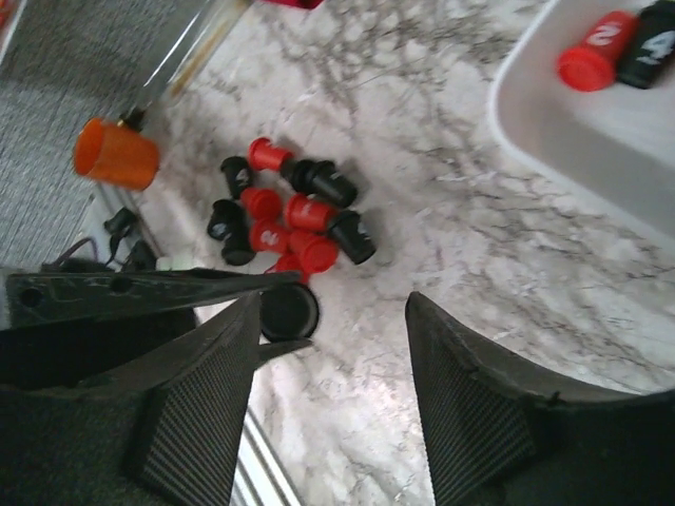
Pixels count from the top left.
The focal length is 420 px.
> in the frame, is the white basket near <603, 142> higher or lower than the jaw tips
higher
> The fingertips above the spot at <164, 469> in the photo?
yes
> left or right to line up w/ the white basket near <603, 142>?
right
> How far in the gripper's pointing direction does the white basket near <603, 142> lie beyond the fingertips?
roughly 0.152 m
